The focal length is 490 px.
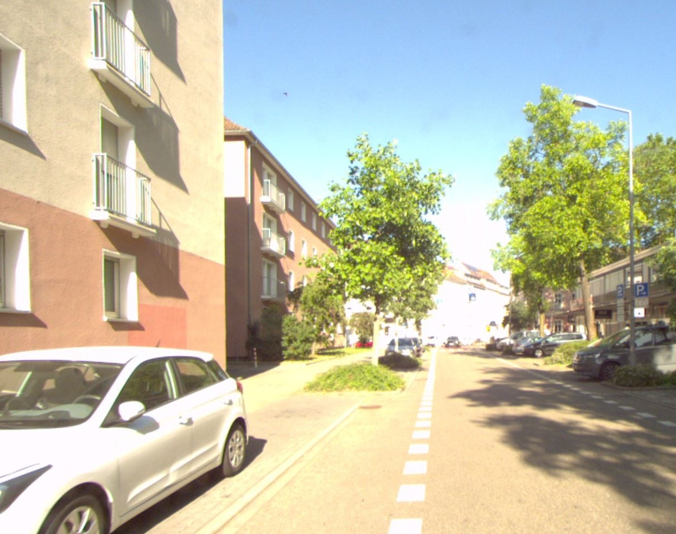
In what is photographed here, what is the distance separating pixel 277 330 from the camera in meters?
26.6

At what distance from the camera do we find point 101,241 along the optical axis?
36.1ft

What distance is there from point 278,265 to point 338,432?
24.3 m

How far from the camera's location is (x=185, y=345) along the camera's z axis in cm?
1374

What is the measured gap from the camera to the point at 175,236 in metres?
13.7

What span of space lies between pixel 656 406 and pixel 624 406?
2.38 feet

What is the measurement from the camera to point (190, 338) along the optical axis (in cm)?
1402

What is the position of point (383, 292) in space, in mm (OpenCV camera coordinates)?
(1474, 784, 15137)

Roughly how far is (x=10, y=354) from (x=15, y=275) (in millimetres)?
1248

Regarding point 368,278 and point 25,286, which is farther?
point 368,278

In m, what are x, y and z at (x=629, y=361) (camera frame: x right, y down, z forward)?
(9.71, 3.01, 14.66)

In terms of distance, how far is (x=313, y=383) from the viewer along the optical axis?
17389mm

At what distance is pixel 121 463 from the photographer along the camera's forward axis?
3858 mm

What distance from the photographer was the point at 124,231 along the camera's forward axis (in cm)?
1124

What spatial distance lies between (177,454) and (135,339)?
25.3 feet

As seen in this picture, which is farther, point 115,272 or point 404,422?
point 115,272

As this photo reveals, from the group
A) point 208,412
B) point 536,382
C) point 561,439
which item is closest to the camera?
point 208,412

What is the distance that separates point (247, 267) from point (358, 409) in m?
17.4

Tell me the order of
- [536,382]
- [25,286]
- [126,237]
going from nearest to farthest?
[25,286]
[126,237]
[536,382]

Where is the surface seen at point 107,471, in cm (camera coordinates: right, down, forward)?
(-157, 145, 371)

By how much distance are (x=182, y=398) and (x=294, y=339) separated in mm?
22241

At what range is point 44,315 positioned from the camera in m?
9.44
